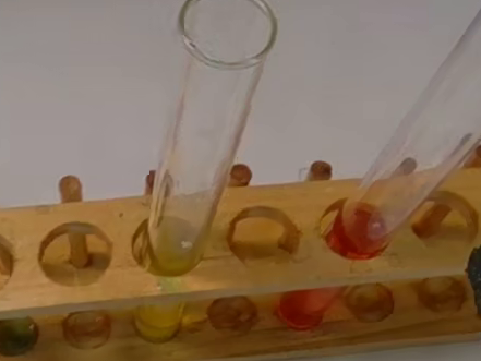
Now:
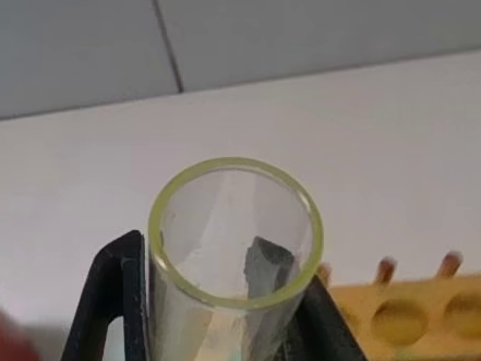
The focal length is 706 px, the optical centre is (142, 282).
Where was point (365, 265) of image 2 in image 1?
hidden
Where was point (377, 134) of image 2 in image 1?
[166, 58]
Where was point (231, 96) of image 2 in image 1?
out of view
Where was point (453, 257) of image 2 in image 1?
[241, 169]
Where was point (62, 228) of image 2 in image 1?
out of view
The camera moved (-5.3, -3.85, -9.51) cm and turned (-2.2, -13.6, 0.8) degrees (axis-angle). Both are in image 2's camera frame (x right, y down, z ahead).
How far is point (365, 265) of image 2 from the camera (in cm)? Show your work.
In image 1: hidden, so can't triangulate
Depth by eye ~ 41.6 cm
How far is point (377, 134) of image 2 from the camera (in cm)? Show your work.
In image 1: (166, 58)
Lens distortion: small
With the camera's turn undone = (166, 58) rotated by (2.2, 13.6, -0.8) degrees = (336, 17)
Disparity in y = 17 - 134 = -117 px
Pixels from centre = 17 - 282 = -265 px
Depth = (focal length * move down - pixels from centre * move ahead) / disparity = (706 * (-3.85) - (-265) * (-9.51)) / (-117) = (-2718.1 - 2520.15) / (-117) = -5238.25 / (-117) = 44.8 cm
